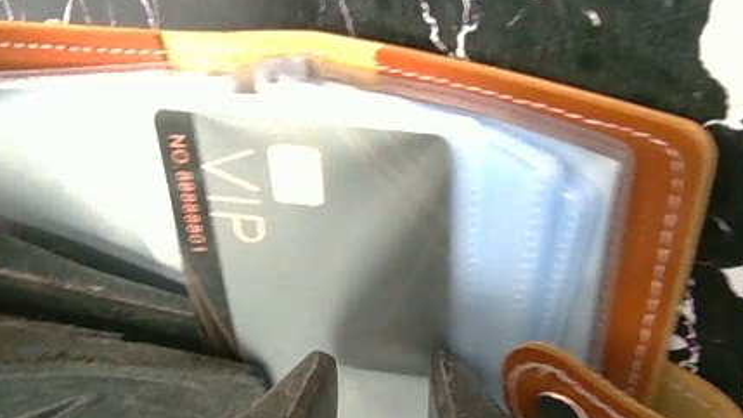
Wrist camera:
<question>Hey, is the card holder near column 622, row 408 within 10 cm of your fingertips right now?</question>
<answer>yes</answer>
<question>Hey, is the wallet near column 392, row 202 within 1.7 cm of your fingertips right now?</question>
<answer>no</answer>
<question>Hey, is the grey credit card near column 310, row 205 within 2 cm of your fingertips right now?</question>
<answer>no</answer>
